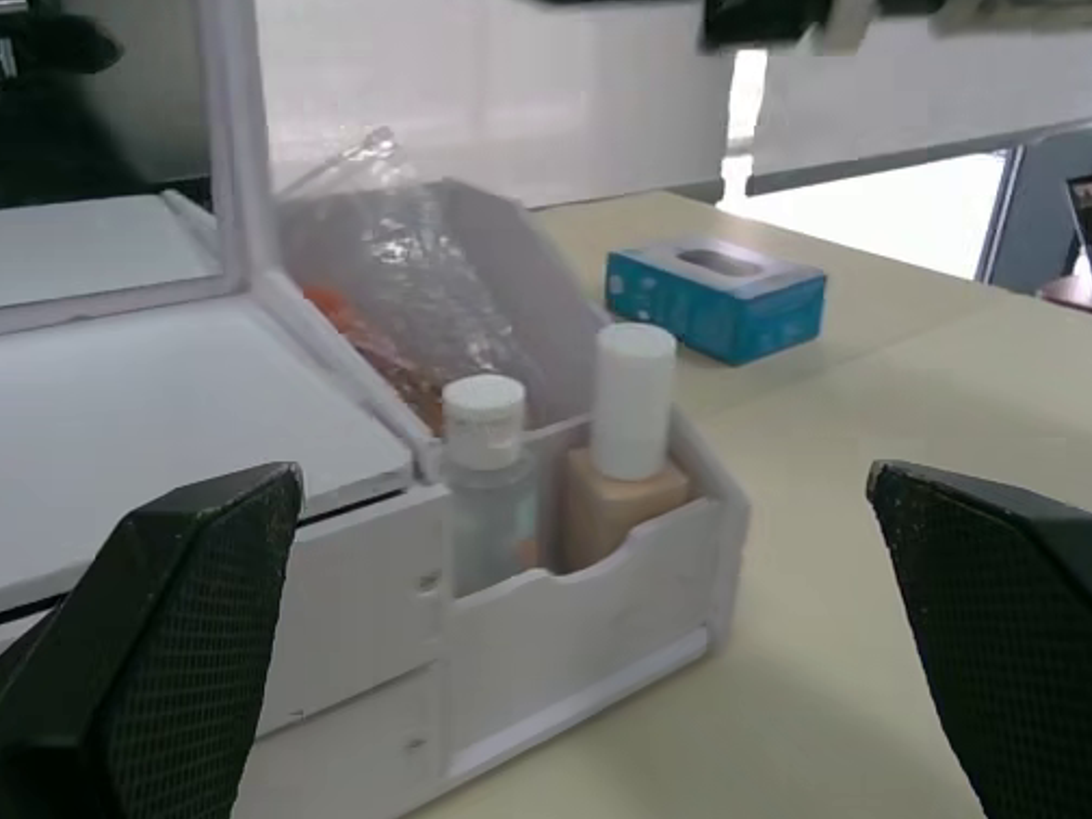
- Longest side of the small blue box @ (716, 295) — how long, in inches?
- Along its longest axis, the small blue box @ (716, 295) measures 5.9 in.
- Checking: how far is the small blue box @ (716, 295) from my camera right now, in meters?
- The small blue box @ (716, 295) lies at roughly 0.523 m from the camera.
